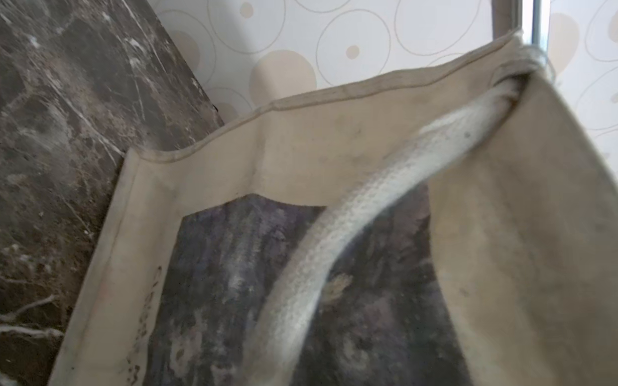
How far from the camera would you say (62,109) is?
0.25 metres

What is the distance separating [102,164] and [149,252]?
0.08 m

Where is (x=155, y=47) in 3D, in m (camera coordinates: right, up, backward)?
(-0.184, 0.159, -0.399)

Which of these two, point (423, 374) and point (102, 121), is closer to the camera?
point (423, 374)

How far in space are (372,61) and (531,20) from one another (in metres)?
0.19

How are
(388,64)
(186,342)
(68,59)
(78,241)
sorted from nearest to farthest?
(186,342)
(78,241)
(68,59)
(388,64)

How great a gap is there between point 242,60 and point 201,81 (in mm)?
72

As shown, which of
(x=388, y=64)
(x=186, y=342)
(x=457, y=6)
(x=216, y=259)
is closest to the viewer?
(x=186, y=342)

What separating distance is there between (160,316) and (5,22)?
221 millimetres

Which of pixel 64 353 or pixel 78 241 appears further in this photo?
pixel 78 241

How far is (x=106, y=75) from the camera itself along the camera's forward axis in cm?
30.6

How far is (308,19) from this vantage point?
0.49 metres

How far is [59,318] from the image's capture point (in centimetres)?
19.3

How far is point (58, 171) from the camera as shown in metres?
0.23

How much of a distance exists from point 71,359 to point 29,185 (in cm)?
10.9

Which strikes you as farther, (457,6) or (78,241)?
(457,6)

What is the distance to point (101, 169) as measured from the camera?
264mm

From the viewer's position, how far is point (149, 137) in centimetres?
33.7

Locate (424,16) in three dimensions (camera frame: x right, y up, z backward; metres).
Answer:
(0.149, 0.215, -0.495)

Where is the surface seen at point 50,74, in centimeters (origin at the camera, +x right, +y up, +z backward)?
(-19.9, 8.5, -24.6)

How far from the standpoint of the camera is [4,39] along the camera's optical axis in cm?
21.9

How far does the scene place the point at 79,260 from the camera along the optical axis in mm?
219

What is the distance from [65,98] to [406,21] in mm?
427
